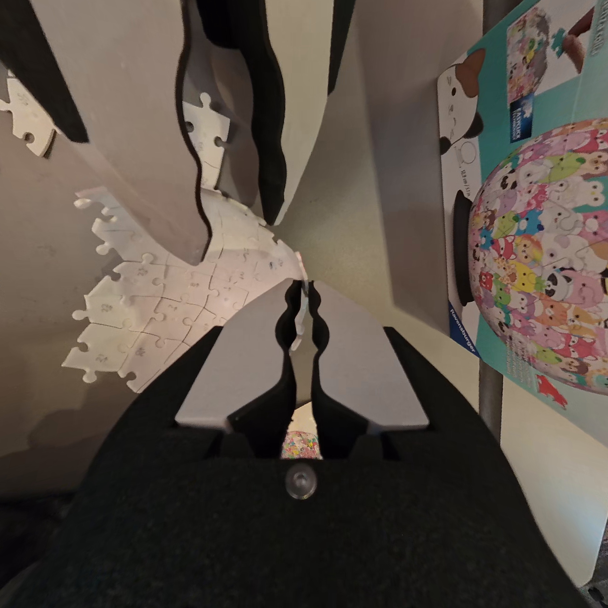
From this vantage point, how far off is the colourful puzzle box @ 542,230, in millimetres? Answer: I'd estimate 121 millimetres.
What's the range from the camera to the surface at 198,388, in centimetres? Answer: That's 7.1 centimetres.
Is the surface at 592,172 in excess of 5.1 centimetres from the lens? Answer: yep
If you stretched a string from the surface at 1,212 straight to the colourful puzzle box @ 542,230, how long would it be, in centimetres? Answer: I get 30.7 centimetres.
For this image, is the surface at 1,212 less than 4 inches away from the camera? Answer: nope
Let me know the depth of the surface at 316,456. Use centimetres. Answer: I'd estimate 25.1 centimetres.
